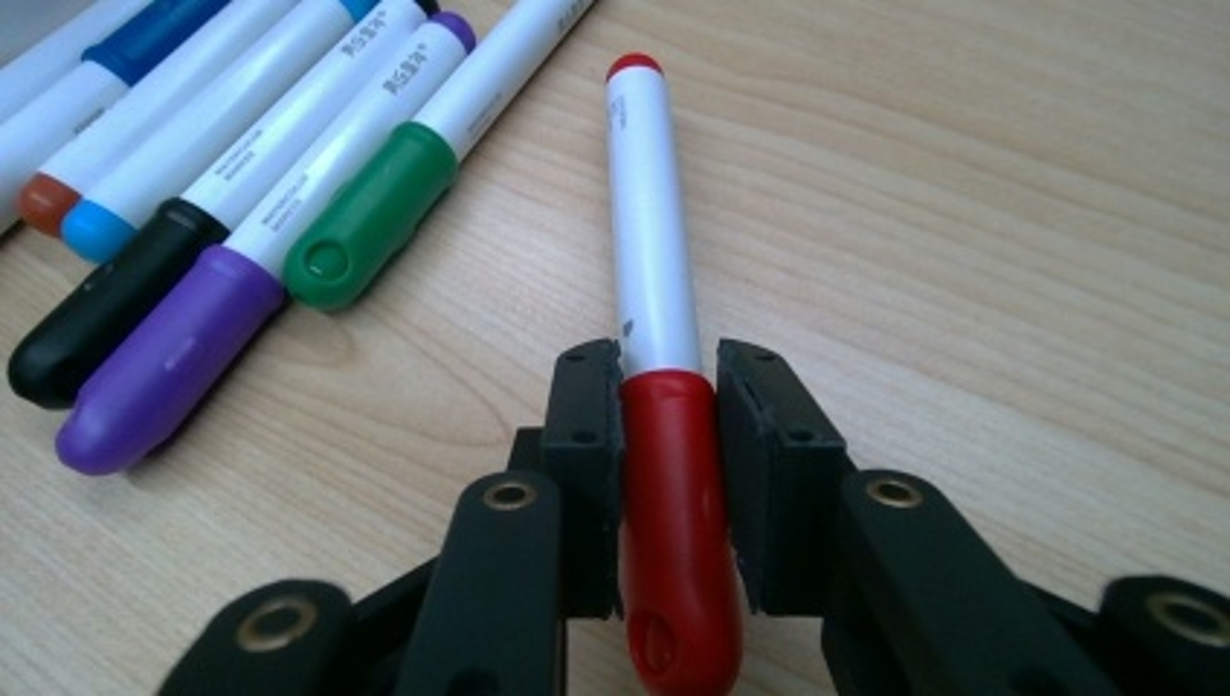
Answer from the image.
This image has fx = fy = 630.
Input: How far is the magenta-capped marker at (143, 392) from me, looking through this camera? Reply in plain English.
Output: In camera coordinates, the magenta-capped marker at (143, 392) has a depth of 0.115 m.
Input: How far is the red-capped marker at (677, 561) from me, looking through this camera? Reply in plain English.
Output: In camera coordinates, the red-capped marker at (677, 561) has a depth of 0.079 m.
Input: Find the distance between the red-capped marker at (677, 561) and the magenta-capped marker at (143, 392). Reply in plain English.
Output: The real-world distance between the red-capped marker at (677, 561) and the magenta-capped marker at (143, 392) is approximately 0.103 m.
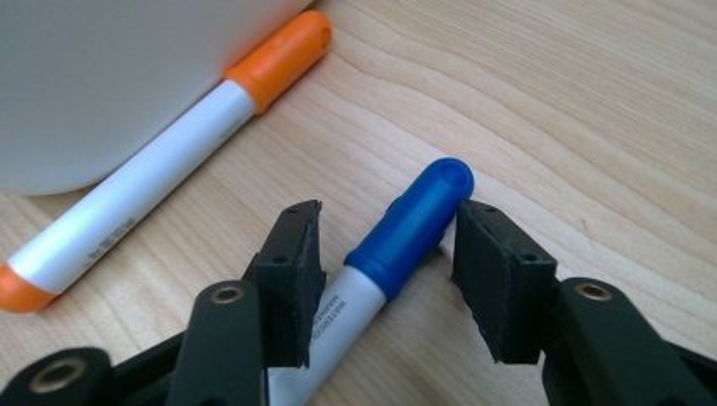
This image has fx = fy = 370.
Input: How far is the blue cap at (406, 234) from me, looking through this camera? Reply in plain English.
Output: In camera coordinates, the blue cap at (406, 234) has a depth of 0.102 m.
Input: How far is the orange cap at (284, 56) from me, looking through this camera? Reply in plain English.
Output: In camera coordinates, the orange cap at (284, 56) has a depth of 0.130 m.
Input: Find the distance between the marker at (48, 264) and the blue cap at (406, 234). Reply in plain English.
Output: The real-world distance between the marker at (48, 264) and the blue cap at (406, 234) is approximately 0.095 m.
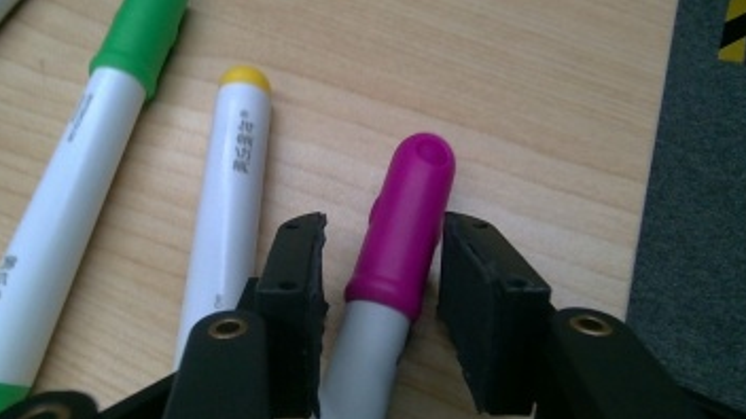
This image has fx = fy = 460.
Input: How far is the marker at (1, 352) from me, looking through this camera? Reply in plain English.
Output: In camera coordinates, the marker at (1, 352) has a depth of 0.101 m.
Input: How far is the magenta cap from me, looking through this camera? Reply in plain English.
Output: In camera coordinates, the magenta cap has a depth of 0.102 m.
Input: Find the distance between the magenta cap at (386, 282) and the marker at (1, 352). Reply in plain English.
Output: The real-world distance between the magenta cap at (386, 282) and the marker at (1, 352) is approximately 0.087 m.
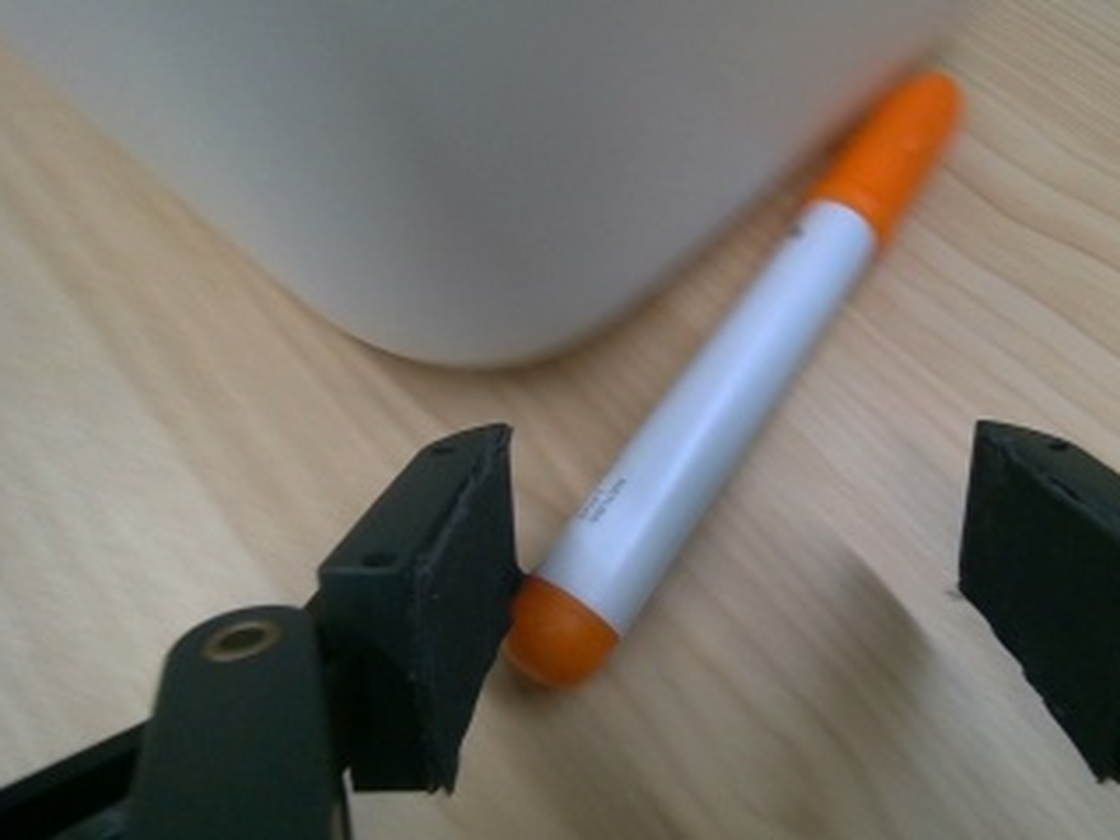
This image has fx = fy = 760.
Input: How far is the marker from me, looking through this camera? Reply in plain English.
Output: In camera coordinates, the marker has a depth of 0.095 m.
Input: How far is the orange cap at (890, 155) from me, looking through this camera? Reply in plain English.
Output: In camera coordinates, the orange cap at (890, 155) has a depth of 0.136 m.
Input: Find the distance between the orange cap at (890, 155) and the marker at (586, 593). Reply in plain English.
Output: The real-world distance between the orange cap at (890, 155) and the marker at (586, 593) is approximately 0.095 m.
